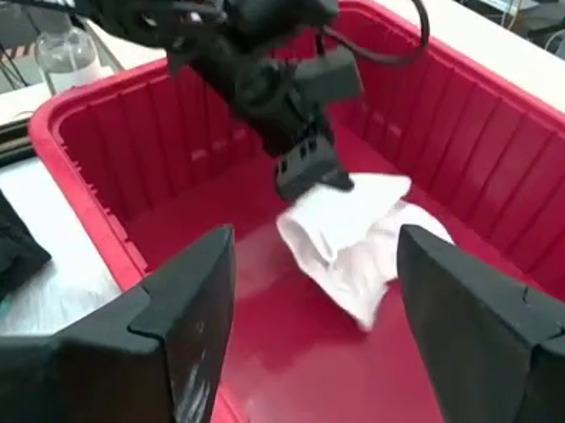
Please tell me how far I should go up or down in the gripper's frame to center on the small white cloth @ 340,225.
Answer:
16.2 centimeters down
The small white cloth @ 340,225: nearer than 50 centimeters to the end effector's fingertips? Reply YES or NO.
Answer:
YES
